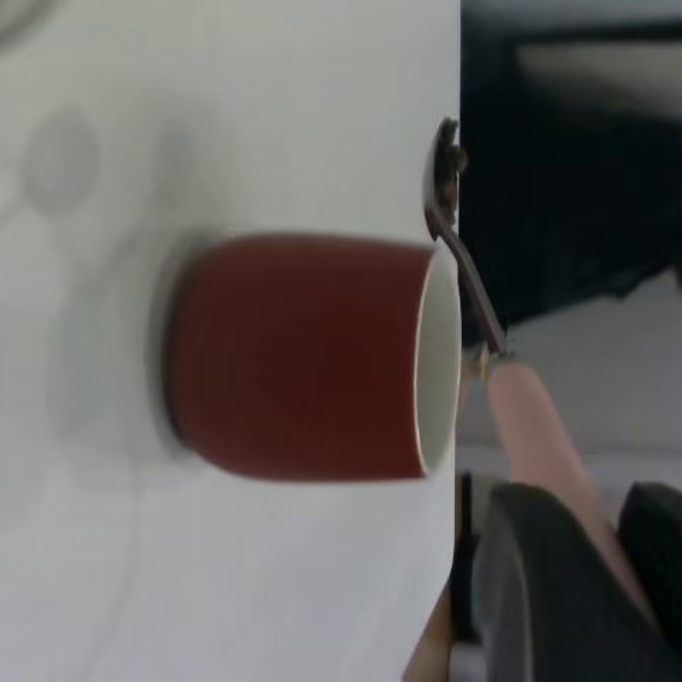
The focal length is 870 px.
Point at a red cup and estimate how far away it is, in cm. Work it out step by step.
Position in the image: (314, 347)
Endpoints: (312, 236), (312, 479)
Apparent span = 479 - 236 = 243 px
Actual span: about 8.0 cm
Distance = focal length * actual span / apparent span = 870 * 8.0 / 243 = 28.6 cm
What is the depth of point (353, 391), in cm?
26.0
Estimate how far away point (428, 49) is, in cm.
65.9
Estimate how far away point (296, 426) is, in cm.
27.0
